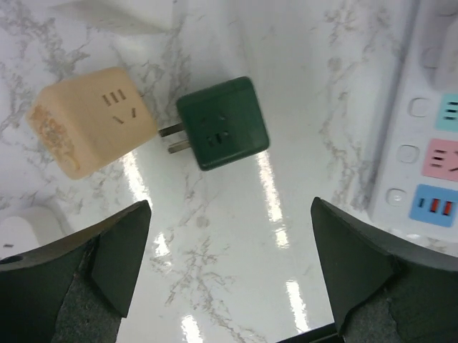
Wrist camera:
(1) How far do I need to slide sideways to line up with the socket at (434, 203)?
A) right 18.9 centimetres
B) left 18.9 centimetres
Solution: A) right 18.9 centimetres
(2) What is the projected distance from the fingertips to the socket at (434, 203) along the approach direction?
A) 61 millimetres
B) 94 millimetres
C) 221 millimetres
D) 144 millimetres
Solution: A) 61 millimetres
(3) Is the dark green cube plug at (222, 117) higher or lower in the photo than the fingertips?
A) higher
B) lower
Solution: A) higher
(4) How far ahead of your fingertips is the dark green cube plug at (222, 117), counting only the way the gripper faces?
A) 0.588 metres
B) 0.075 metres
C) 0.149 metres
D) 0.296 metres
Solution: B) 0.075 metres
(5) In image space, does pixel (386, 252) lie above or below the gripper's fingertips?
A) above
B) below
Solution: B) below
